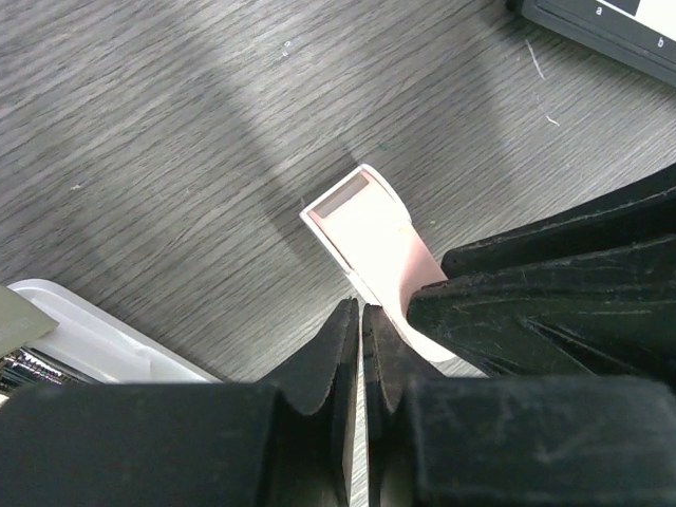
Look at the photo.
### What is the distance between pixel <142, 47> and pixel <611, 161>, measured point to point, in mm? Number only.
193

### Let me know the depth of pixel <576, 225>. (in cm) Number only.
11.9

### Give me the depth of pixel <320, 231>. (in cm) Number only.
13.7

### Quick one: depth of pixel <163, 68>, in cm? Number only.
13.0

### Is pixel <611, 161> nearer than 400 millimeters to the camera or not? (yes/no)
Yes.

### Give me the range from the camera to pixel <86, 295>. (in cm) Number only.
14.1

